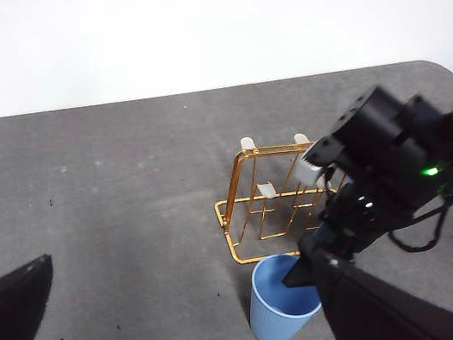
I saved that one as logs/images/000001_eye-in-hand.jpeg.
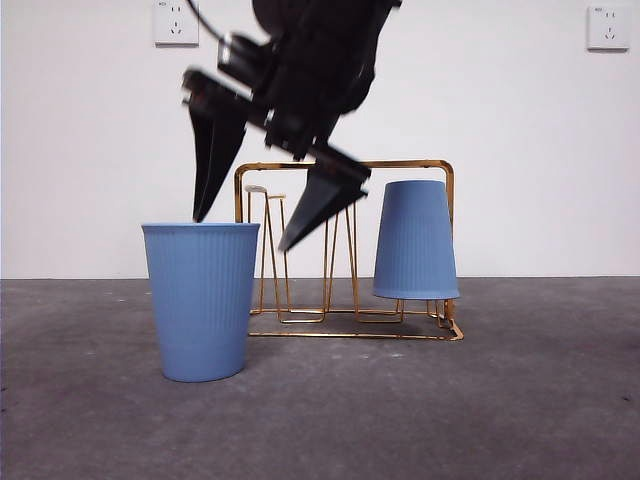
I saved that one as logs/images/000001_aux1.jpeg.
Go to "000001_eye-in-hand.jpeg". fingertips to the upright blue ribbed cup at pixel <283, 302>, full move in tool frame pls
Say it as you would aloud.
Thirteen centimetres right; twenty-six centimetres down; thirty-two centimetres forward.
